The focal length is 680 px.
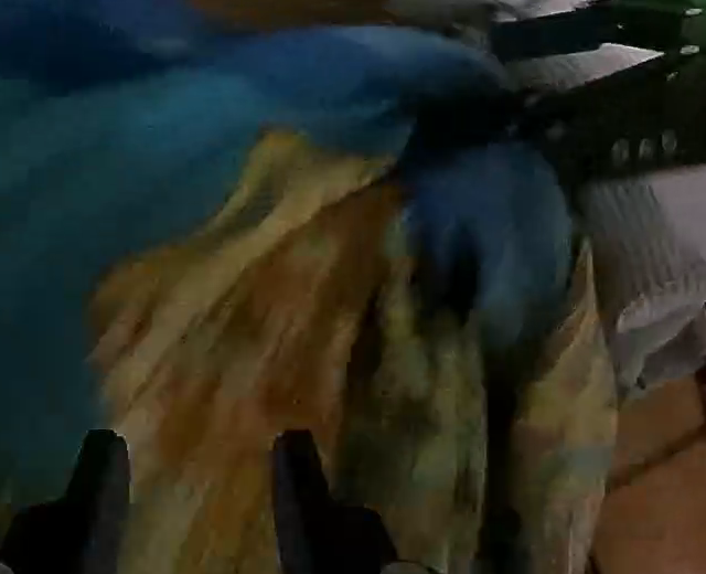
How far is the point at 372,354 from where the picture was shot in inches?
7.79

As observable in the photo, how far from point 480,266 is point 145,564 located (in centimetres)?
14.2

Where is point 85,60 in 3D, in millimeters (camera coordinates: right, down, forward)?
(-88, -77, 207)

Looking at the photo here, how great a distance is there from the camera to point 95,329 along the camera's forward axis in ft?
0.53

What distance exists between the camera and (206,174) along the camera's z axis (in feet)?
0.66

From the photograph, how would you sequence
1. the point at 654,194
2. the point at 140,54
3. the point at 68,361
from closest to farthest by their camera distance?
the point at 68,361, the point at 140,54, the point at 654,194

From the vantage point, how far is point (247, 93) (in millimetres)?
222

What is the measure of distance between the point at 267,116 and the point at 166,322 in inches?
3.50

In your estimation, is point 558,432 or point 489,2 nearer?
point 558,432

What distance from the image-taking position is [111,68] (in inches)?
8.30

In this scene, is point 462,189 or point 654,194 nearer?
point 462,189

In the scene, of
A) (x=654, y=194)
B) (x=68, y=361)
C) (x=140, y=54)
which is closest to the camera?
(x=68, y=361)

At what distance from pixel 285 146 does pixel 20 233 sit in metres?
0.09

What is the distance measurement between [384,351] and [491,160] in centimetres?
9.0

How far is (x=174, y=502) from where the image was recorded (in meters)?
0.15

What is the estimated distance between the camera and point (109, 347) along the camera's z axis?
16.0cm

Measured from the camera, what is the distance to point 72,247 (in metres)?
0.17

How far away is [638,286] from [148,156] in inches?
9.40

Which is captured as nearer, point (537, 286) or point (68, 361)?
point (68, 361)

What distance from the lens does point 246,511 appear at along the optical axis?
6.25 inches

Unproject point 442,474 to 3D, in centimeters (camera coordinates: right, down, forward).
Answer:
(2.6, 5.2, 18.4)

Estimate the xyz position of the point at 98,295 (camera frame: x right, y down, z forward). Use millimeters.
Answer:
(-65, 2, 165)
